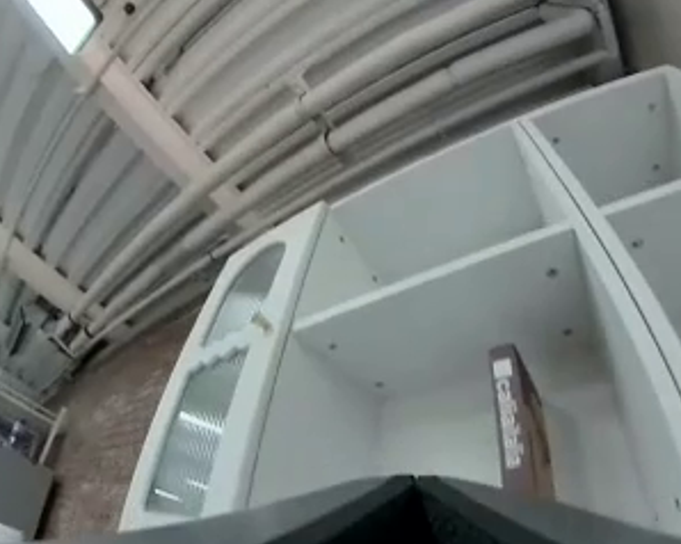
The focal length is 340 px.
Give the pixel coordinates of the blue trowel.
No blue trowel in view
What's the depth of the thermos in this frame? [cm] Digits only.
Not in frame
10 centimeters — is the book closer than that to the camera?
No
